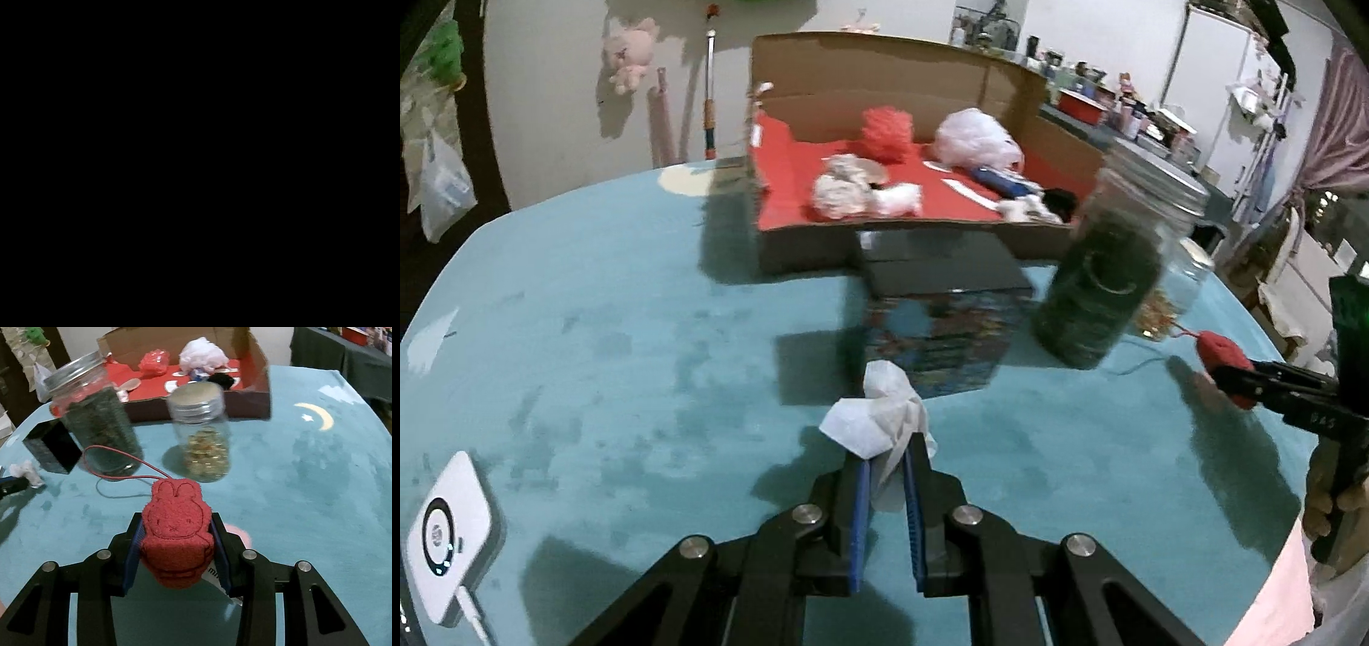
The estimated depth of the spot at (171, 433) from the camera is 21.7 cm.
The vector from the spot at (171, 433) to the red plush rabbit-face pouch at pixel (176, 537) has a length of 15.3 cm.
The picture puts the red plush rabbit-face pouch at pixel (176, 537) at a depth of 9.5 cm.
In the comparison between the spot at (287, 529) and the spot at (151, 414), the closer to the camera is the spot at (287, 529).
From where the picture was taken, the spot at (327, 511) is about 12.6 cm away.
